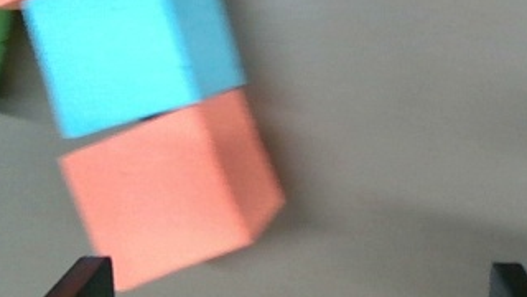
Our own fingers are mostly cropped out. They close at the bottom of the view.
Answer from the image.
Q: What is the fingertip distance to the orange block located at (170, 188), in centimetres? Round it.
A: 11
